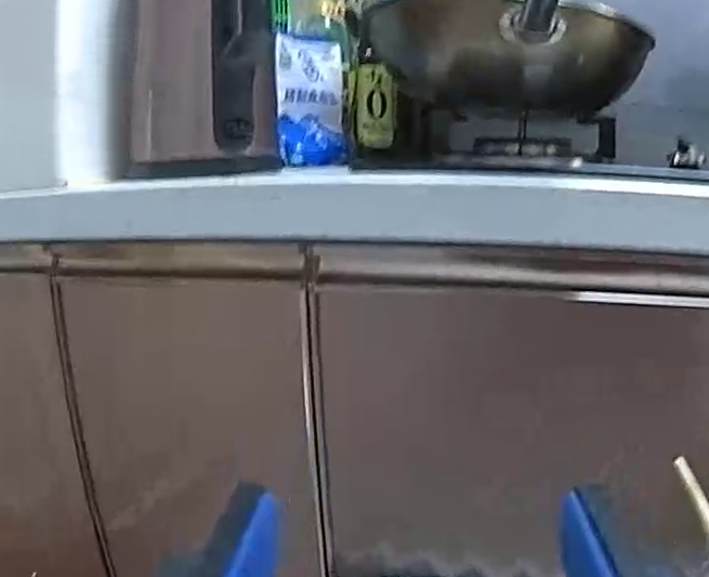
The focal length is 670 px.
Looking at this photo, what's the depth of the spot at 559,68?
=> Maybe 62.0 cm.
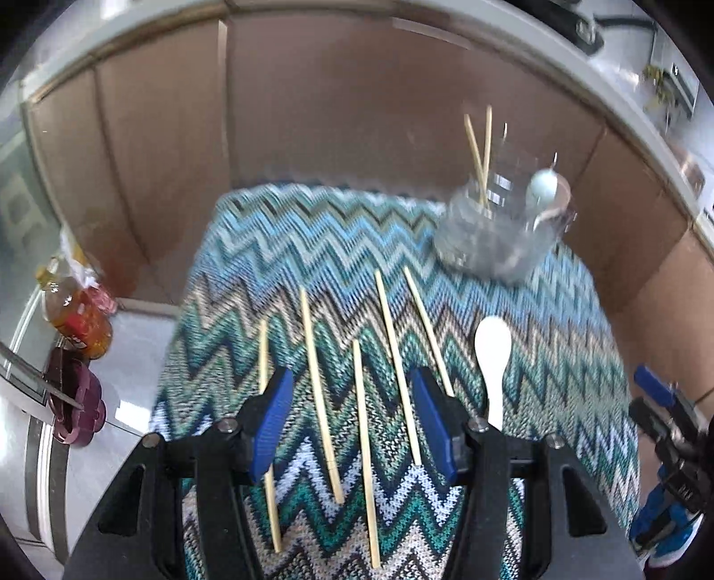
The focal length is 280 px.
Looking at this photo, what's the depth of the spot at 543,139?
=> Maybe 28.6 cm.
